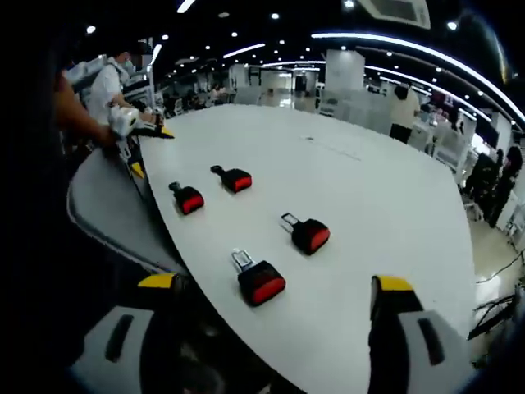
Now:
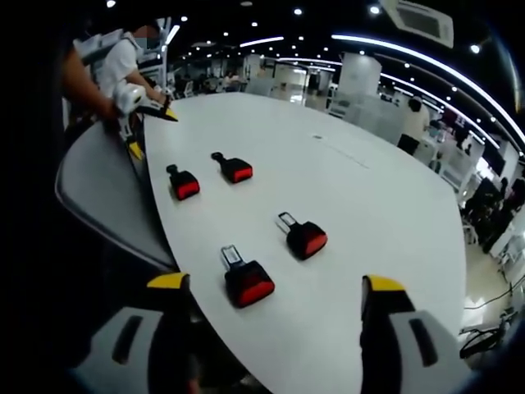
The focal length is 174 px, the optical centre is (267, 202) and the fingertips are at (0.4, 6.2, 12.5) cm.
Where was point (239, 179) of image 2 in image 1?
[239, 188]
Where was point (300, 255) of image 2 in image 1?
[306, 251]
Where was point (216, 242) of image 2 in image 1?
[225, 249]
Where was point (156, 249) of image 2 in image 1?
[170, 262]
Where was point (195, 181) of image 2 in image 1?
[199, 195]
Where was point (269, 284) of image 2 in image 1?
[280, 281]
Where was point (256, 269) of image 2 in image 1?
[266, 269]
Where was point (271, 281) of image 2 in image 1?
[282, 278]
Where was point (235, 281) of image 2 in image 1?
[247, 281]
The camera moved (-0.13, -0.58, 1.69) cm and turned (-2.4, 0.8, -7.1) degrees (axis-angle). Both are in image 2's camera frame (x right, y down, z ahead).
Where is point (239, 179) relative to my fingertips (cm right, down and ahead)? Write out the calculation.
Same point in image 1: (239, 188)
Lens distortion: small
Without the rotation = (239, 188) rotated by (2.4, -0.8, 7.1) degrees = (239, 177)
Shift in y = 177 - 179 = -2 px, too small to triangulate
Estimated depth ≈ 36.2 cm
Right of the camera ≈ -6.0 cm
Down from the camera ≈ -4.9 cm
Offset = (right, down, depth) - fingertips = (-6.0, -4.9, 36.2) - (0.4, 6.2, 12.5) = (-6.4, -11.1, 23.7) cm
Between the fingers? no
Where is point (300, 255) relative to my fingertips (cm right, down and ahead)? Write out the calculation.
Same point in image 1: (306, 251)
Lens distortion: small
Without the rotation = (306, 251) rotated by (2.4, -0.8, 7.1) degrees = (297, 247)
Shift in y = 247 - 255 = -8 px, too small to triangulate
Estimated depth ≈ 24.2 cm
Right of the camera ≈ 4.8 cm
Down from the camera ≈ 7.7 cm
Offset = (right, down, depth) - fingertips = (4.8, 7.7, 24.2) - (0.4, 6.2, 12.5) = (4.4, 1.5, 11.7) cm
Between the fingers? no
